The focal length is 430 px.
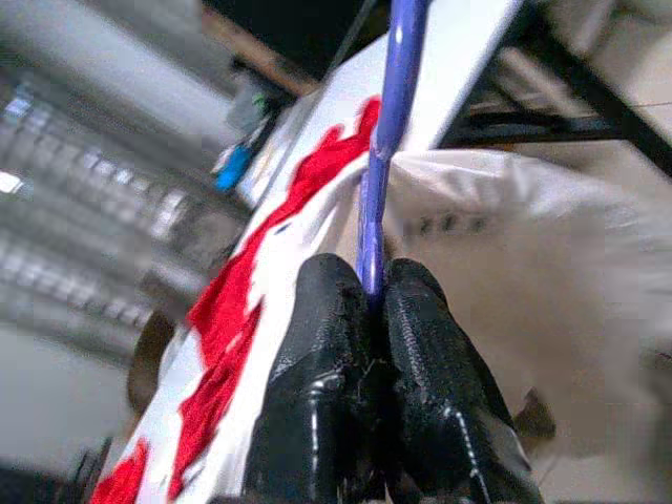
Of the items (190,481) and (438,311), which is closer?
(438,311)

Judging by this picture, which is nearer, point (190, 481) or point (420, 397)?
point (420, 397)

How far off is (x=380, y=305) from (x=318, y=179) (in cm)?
57.0

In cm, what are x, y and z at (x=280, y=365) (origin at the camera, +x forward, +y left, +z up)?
(6.3, 0.8, -1.7)

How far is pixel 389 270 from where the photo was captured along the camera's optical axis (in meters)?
0.09

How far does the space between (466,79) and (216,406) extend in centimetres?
52.9

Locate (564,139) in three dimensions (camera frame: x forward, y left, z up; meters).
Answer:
(0.846, -0.468, 0.231)

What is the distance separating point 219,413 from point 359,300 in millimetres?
586

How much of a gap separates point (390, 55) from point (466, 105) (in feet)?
1.25

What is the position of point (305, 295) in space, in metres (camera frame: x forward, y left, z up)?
(0.075, 0.005, -0.008)

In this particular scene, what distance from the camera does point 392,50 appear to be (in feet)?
0.23

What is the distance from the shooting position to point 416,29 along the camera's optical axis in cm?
6.7

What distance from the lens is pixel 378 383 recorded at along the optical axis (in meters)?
0.06

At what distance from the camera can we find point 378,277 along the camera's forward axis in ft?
0.27

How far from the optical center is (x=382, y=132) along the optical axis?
7.6cm

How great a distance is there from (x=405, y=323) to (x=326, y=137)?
69.5 centimetres

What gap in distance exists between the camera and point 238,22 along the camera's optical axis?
101.6 centimetres

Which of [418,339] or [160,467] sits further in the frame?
[160,467]

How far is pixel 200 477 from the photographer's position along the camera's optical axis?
49.9cm

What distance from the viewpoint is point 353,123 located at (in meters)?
0.65
